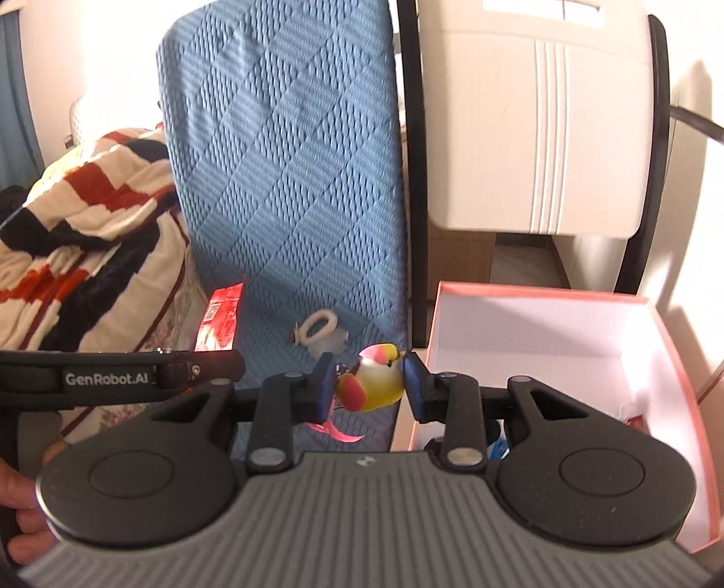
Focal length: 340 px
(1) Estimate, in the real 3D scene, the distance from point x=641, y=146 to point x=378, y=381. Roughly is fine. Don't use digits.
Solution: Forty-two centimetres.
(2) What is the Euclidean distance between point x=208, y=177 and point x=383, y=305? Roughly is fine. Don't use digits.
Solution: Thirty-two centimetres.
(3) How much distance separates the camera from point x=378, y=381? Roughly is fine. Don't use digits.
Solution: Thirteen centimetres.
